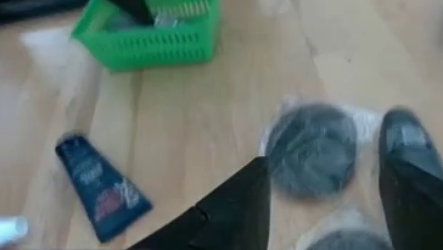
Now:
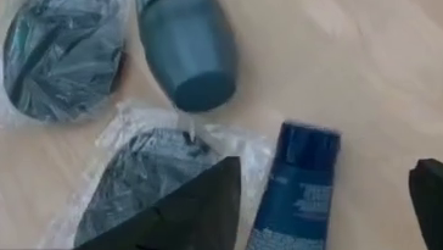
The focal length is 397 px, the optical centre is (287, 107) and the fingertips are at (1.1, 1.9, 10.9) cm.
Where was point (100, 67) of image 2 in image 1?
[336, 172]
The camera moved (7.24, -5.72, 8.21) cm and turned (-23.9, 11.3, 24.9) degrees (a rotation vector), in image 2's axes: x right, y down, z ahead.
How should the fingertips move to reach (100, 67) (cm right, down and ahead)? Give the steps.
Same point in image 1: (336, 172)
Lens distortion: small
Without the rotation = (336, 172) rotated by (23.9, -11.3, -24.9) degrees = (246, -2)
Parallax in x = 246 - 100 = 146 px
Pixels from centre = 246 - 287 = -41 px
Depth = (focal length * move right - pixels from centre * move ahead) / parallax = (397 * 7.24 - (-41) * 8.21) / 146 = (2874.28 - (-336.61)) / 146 = 3210.89 / 146 = 22.0 cm
Right of the camera = (x - centre x) * depth / focal length = (100 - 287) * 22.0 / 397 = -10.4 cm
Down from the camera = (y - centre y) * depth / focal length = (67 - 107) * 22.0 / 397 = -2.2 cm
Offset = (right, down, depth) - fingertips = (-10.4, -2.2, 22.0) - (1.1, 1.9, 10.9) = (-11.5, -4.1, 11.1) cm
Between the fingers? no
